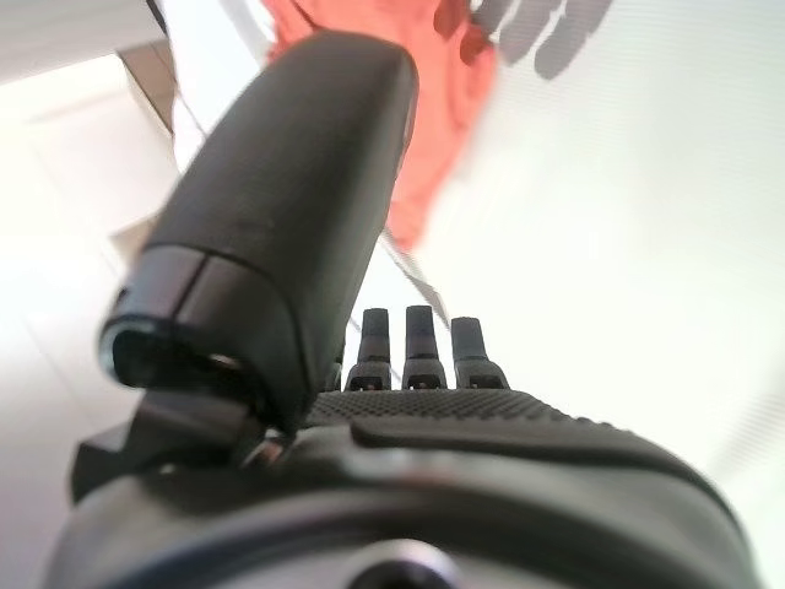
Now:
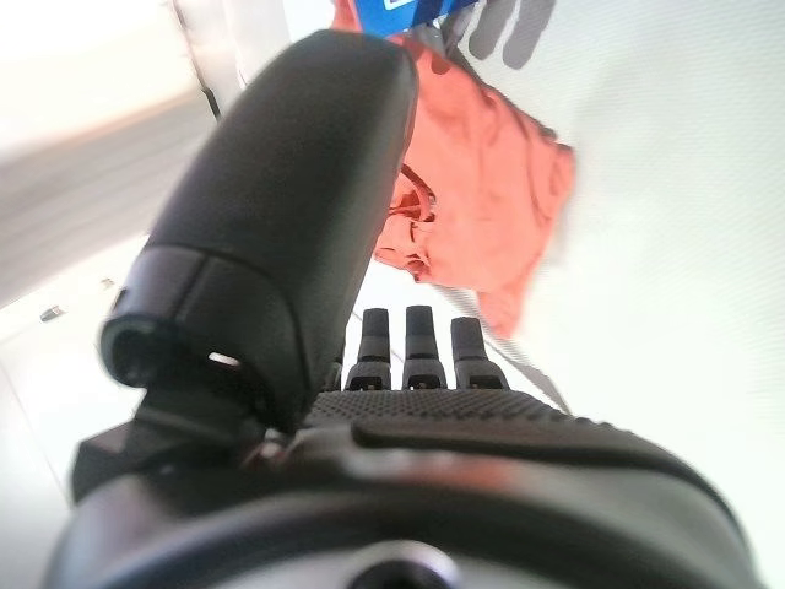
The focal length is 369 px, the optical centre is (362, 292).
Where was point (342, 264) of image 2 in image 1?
on the gripper
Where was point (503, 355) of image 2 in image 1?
[402, 273]
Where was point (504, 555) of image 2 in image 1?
on the gripper
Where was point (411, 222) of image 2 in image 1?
hidden
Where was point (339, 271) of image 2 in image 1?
on the gripper
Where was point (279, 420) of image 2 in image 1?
on the gripper
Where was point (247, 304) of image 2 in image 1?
on the gripper
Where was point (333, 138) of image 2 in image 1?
on the gripper
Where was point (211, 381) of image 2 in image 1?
on the gripper
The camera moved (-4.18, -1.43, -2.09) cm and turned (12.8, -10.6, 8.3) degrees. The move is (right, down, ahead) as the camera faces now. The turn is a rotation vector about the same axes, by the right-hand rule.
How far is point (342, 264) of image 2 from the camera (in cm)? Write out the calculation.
Match in image 1: it moves with the camera, so can't triangulate
Depth: about 6.3 cm
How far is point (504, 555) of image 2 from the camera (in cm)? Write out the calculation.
Match in image 1: it moves with the camera, so can't triangulate
Depth: about 4.7 cm
